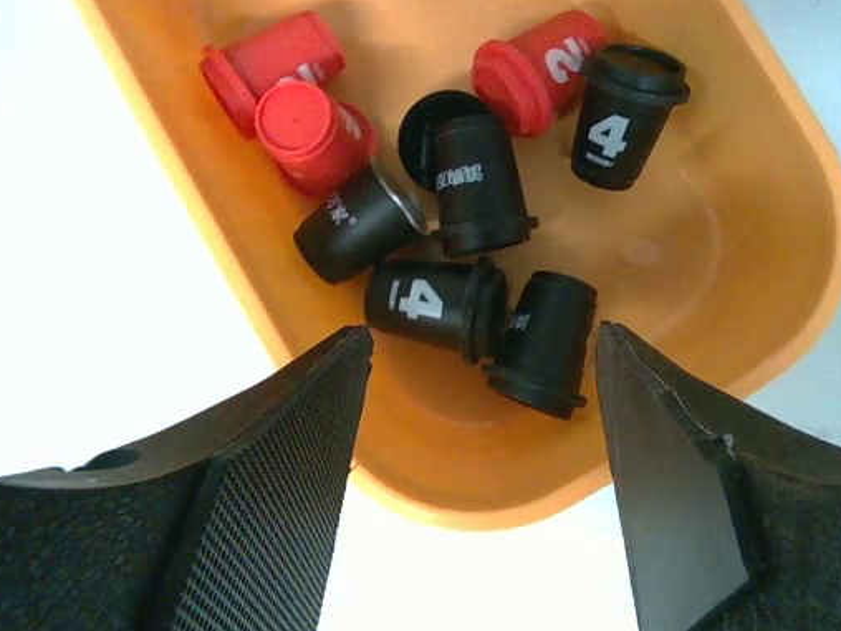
Query: Give the pixel coordinates of the orange storage basket.
Result: [777, 221]
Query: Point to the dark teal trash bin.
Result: No dark teal trash bin visible.
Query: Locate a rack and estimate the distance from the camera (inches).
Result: Not in view.
